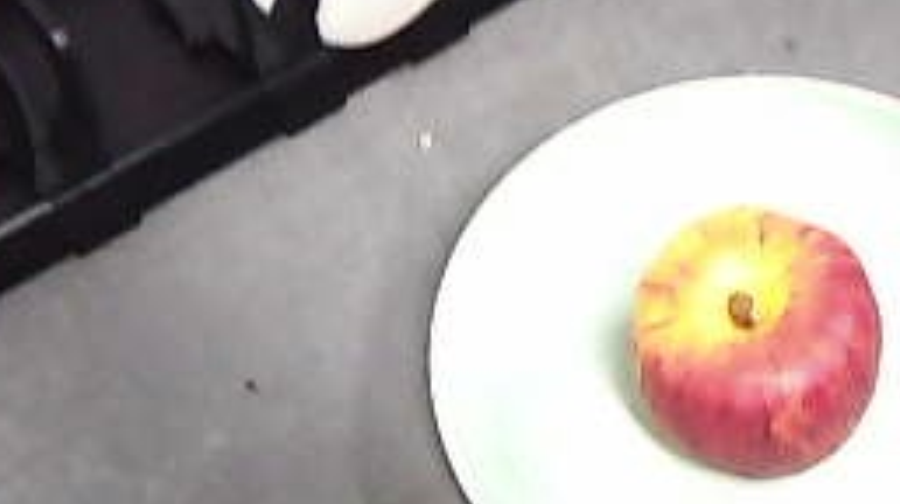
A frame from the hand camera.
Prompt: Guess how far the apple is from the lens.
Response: about 16.6 inches

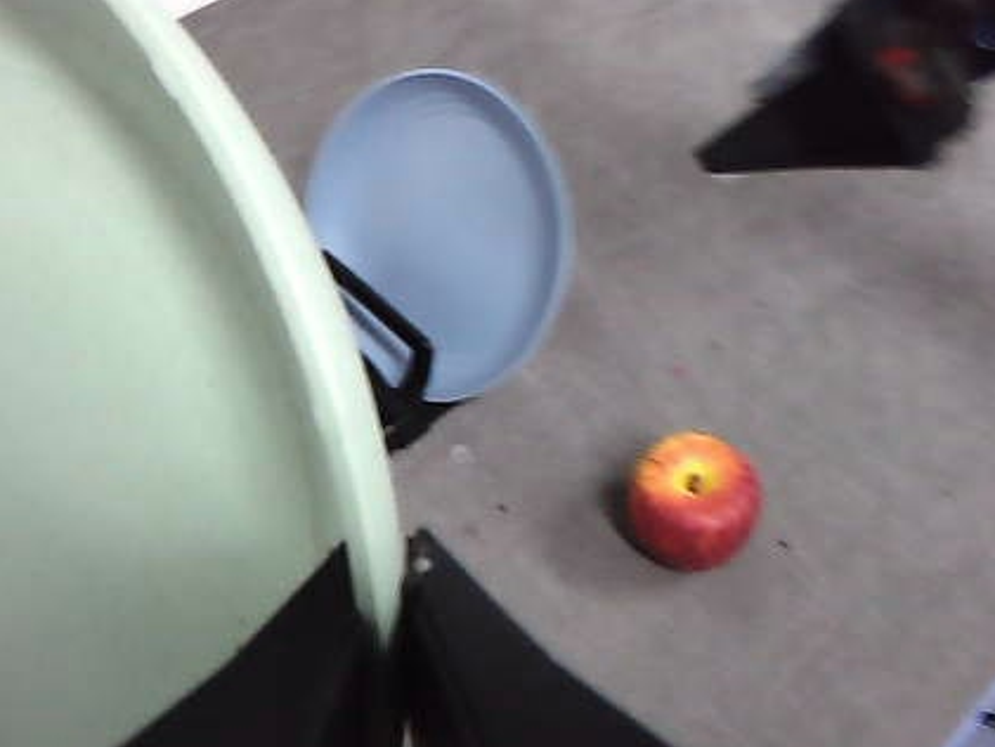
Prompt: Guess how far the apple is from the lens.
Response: about 23.2 inches

